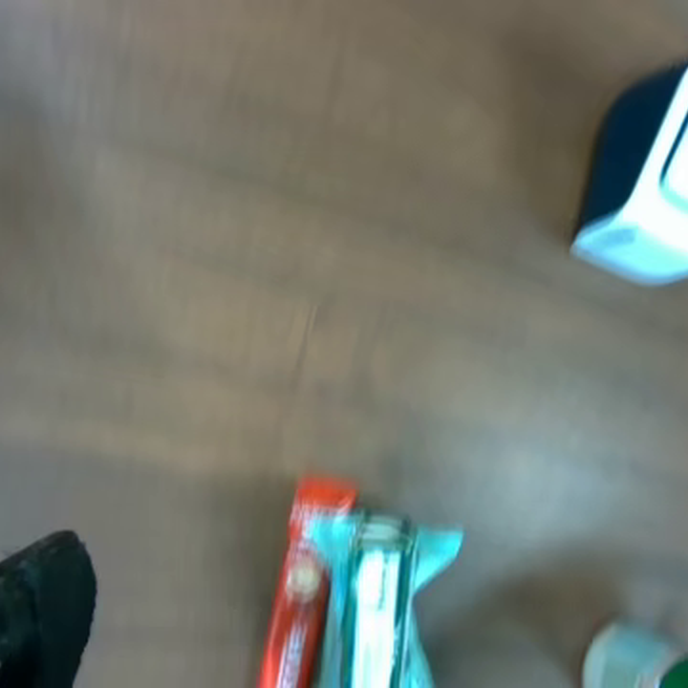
- the green packet z distance from camera (centimetres): 27
- the green packet left-right relation to gripper: left
